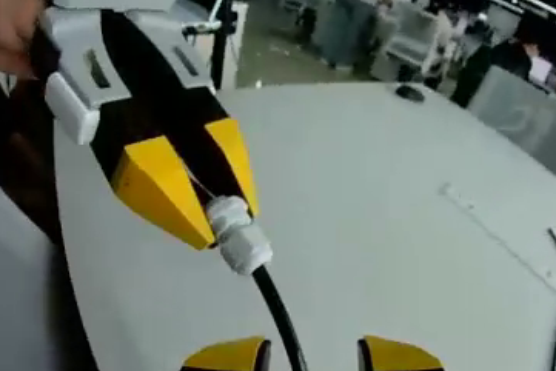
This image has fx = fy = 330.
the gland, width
1.8 centimetres
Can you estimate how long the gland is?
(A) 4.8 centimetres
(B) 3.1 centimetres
B
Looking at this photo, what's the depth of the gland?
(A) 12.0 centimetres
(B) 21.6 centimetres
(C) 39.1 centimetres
A
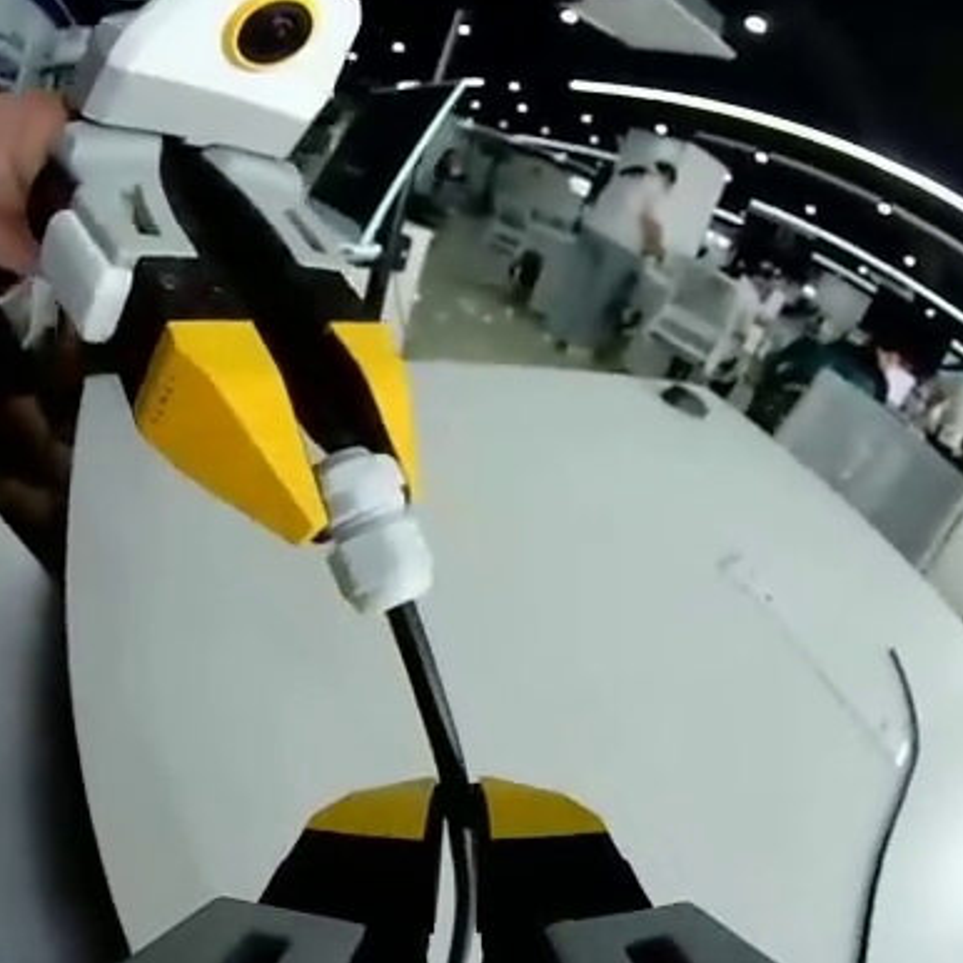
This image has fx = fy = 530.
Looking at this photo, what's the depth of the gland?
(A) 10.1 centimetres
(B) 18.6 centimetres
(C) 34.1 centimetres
A
